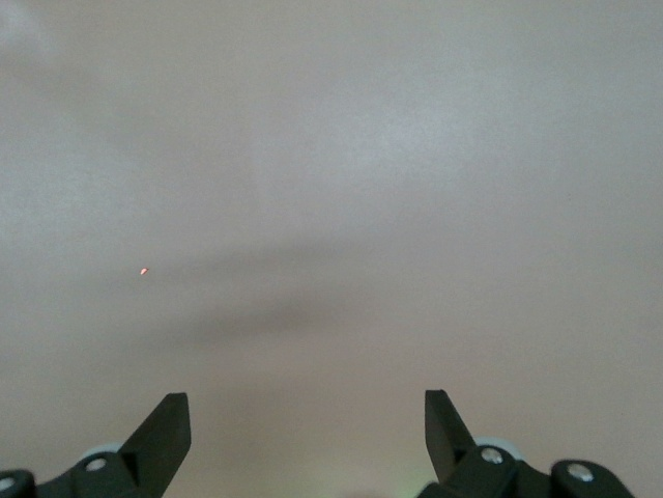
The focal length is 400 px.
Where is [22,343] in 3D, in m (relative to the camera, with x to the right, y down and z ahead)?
(-0.526, 0.157, 0.669)

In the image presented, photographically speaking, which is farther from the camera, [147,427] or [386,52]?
[386,52]

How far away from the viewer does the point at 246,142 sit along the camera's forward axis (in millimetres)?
606

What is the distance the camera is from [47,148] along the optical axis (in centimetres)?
61.5

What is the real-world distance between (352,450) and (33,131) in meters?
0.727

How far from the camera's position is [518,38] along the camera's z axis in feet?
1.875

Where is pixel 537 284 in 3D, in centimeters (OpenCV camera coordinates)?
(32.1, 5.4, 63.1)

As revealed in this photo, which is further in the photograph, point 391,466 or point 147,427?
point 391,466

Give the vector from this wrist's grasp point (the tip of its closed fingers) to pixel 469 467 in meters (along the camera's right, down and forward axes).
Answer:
(0.046, -0.004, -0.061)

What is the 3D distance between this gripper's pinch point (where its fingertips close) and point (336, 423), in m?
0.566

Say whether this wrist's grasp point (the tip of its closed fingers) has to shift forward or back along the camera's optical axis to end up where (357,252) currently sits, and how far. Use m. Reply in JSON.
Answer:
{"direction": "forward", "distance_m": 0.466}

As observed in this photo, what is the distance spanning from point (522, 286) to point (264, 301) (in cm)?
41.1

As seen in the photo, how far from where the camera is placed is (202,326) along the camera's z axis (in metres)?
0.656

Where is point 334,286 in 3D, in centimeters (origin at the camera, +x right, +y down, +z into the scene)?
(0.0, 5.8, 64.0)

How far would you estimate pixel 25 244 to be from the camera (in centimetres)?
64.0

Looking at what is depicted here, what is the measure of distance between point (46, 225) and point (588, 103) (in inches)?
33.67

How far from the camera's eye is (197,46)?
585 mm

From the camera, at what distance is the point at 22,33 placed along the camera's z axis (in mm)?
588

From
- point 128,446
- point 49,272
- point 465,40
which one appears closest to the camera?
point 128,446

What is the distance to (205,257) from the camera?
2.090 feet

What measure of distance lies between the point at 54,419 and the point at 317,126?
67.2 cm

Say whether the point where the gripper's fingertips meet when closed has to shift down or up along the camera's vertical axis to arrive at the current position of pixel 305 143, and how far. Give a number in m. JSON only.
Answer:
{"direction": "up", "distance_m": 0.221}

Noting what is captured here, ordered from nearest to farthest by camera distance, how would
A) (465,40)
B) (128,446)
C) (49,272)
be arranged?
(128,446), (465,40), (49,272)

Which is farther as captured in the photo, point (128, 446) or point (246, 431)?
point (246, 431)

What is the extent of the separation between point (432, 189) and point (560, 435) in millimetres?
472

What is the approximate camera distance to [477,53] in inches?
22.69

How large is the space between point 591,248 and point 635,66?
268 mm
